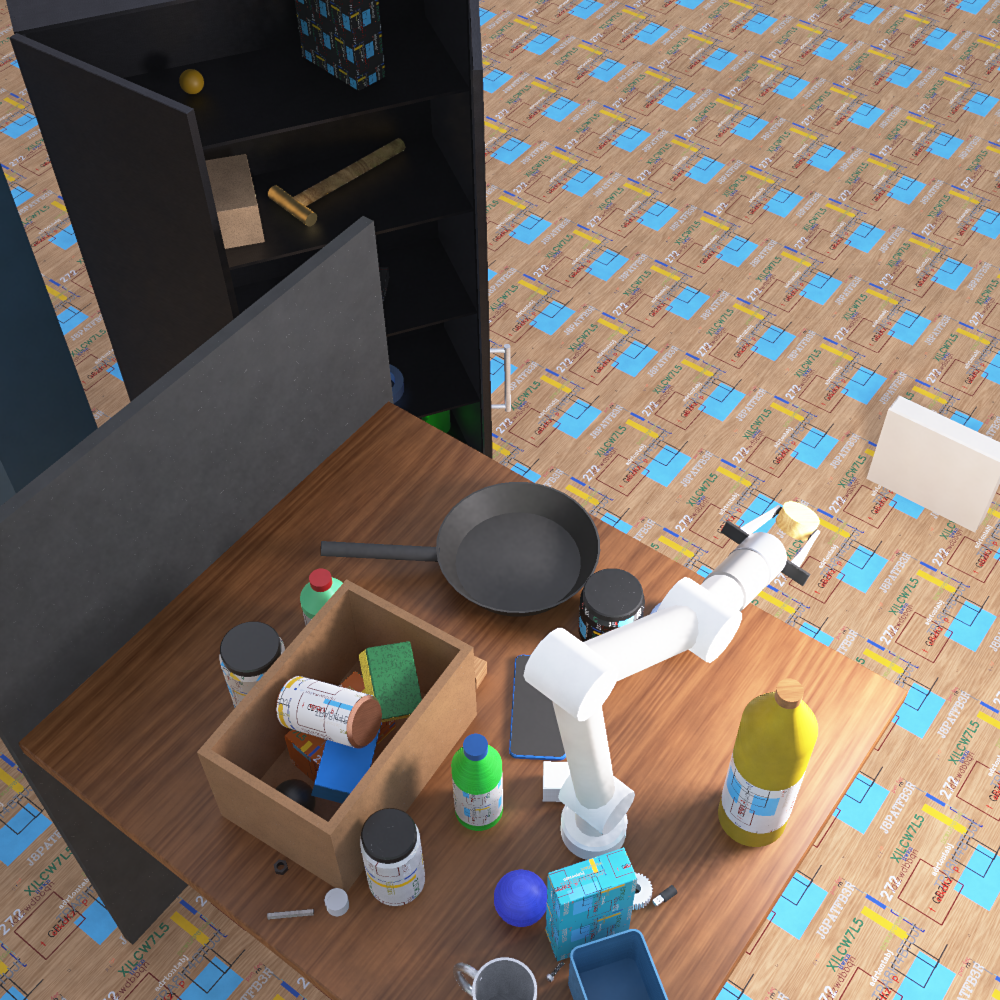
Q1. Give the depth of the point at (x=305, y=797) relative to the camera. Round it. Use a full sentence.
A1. In camera coordinates, the point at (x=305, y=797) has a depth of 1.7 meters.

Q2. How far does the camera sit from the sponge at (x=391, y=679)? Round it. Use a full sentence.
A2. The range from the camera to the sponge at (x=391, y=679) is 1.7 meters.

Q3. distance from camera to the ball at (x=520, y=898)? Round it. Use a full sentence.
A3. The ball at (x=520, y=898) has a depth from the camera of 1.6 meters.

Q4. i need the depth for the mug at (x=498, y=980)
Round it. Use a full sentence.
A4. The distance between the camera and the mug at (x=498, y=980) comes out to 1.5 meters.

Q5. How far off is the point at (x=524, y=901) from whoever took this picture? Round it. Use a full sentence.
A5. From where the picture was taken, the point at (x=524, y=901) is about 1.6 meters away.

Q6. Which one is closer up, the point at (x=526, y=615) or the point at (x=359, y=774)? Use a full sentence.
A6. In the comparison between the point at (x=526, y=615) and the point at (x=359, y=774), the closer to the camera is the point at (x=359, y=774).

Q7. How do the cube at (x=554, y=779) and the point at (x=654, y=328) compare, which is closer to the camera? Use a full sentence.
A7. Of the cube at (x=554, y=779) and the point at (x=654, y=328), the lower depth value goes to the cube at (x=554, y=779).

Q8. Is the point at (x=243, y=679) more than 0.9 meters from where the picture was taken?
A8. yep

